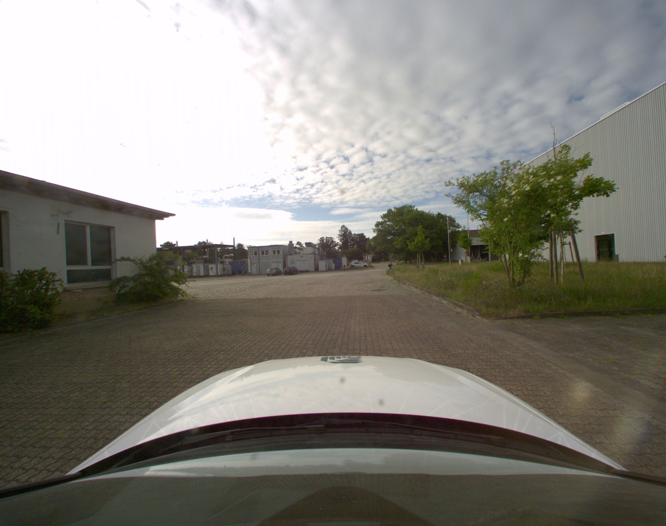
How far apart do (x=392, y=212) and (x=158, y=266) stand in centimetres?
6875

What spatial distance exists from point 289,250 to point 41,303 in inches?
1791

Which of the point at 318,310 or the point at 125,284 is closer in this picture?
the point at 318,310

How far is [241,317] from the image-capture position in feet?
24.3

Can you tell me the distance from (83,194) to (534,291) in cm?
1395

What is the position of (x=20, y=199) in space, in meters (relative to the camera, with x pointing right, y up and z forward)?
(-9.16, 1.75, 7.19)

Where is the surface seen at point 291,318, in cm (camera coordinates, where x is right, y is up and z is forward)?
(-127, -157, 691)

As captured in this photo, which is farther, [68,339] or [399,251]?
[399,251]

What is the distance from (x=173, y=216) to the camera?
12.3 m

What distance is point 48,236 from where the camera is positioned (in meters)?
7.83

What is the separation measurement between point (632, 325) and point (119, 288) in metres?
15.4

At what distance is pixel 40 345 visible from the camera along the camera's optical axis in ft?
17.0

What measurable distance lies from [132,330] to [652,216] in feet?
117

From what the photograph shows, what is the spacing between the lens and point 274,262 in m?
51.8

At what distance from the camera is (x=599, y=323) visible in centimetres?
506

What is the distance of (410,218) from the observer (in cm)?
6511

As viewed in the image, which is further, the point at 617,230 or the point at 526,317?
the point at 617,230

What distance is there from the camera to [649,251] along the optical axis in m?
21.6

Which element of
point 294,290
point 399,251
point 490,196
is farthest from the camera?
point 399,251

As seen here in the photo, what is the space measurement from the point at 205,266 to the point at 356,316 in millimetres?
58443

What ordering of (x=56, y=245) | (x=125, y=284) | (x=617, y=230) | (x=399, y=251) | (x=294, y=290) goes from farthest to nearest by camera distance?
(x=399, y=251) → (x=617, y=230) → (x=294, y=290) → (x=125, y=284) → (x=56, y=245)

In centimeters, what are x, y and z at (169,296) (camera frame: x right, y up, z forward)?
(-719, -146, 1065)

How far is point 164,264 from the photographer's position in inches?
413
